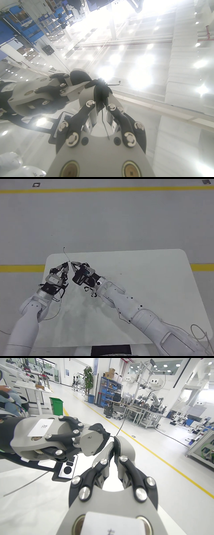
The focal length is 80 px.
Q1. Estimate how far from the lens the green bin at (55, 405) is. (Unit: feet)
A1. 6.4 ft

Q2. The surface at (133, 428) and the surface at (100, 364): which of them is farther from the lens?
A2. the surface at (100, 364)

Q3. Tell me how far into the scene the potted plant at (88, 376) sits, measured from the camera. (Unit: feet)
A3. 14.5 ft

